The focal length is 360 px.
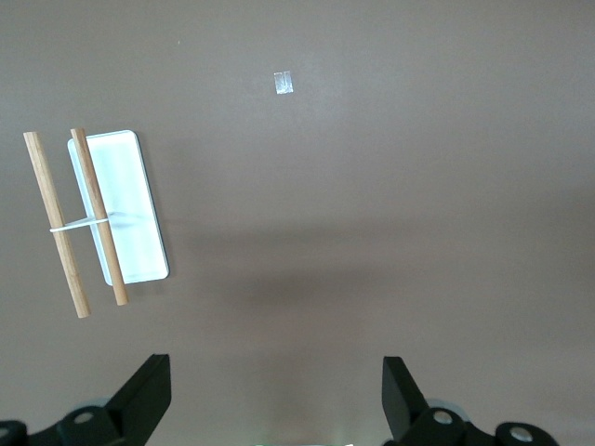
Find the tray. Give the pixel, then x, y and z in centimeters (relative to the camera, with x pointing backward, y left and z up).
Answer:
(131, 214), at (-56.9, 26.8, 2.0)

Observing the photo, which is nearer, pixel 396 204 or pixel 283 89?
pixel 283 89

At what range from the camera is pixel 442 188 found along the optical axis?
0.559 m

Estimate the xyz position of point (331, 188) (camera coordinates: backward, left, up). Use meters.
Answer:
(-0.561, -0.048, 0.060)

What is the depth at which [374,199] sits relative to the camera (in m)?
0.564

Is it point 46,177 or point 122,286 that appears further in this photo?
point 122,286

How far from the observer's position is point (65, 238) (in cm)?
45.3

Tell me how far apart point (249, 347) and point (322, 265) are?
0.640ft

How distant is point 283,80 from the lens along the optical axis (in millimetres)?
527

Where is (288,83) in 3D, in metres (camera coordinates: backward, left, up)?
(-0.528, 0.017, 0.212)

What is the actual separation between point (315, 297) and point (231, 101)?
13.26 inches

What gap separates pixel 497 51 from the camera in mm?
515

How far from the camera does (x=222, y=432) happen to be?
0.661 m

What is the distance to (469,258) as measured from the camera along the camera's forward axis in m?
0.583

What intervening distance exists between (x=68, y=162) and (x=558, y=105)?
74.9 centimetres

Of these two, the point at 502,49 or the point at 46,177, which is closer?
the point at 46,177

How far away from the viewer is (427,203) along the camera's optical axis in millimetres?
564

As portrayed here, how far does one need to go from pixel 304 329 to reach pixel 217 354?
6.29 inches
